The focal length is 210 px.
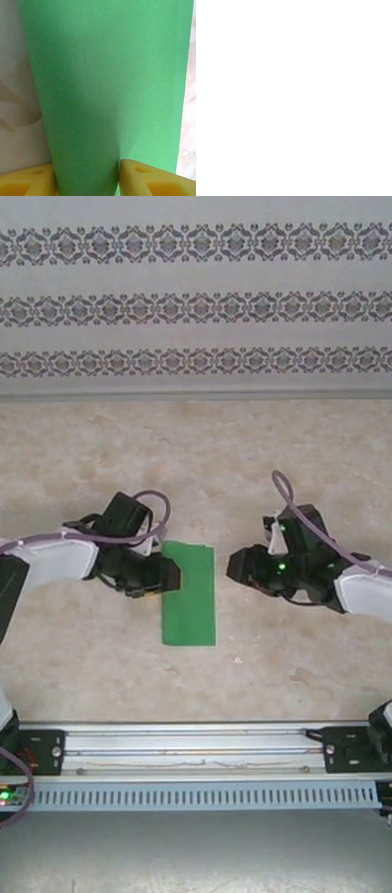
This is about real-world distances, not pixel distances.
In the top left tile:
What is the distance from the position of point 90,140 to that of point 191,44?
0.278ft

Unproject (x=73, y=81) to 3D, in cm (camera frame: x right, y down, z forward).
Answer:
(-0.9, -0.6, 7.1)

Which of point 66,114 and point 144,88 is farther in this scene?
point 144,88

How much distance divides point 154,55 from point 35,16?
59 millimetres

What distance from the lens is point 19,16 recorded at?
63 millimetres

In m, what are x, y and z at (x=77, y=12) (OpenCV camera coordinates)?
(-0.006, -0.027, 0.065)

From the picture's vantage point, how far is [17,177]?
0.239 feet

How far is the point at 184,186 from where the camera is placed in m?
0.070

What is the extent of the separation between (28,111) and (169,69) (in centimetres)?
7.4

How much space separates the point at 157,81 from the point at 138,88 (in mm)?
15

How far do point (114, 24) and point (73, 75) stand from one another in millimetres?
25

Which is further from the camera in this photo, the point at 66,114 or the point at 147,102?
the point at 147,102

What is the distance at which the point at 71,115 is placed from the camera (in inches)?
2.91

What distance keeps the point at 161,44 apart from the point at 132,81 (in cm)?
2.5

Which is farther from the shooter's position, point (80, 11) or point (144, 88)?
point (144, 88)

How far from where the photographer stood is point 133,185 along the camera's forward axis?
71 mm

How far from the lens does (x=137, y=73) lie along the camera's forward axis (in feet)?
0.303

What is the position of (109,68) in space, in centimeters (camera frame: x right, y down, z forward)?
(0.4, -1.2, 8.0)

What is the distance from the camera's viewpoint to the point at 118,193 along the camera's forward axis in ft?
0.328

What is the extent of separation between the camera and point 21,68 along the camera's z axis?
0.069 m

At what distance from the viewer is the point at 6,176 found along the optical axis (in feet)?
0.238
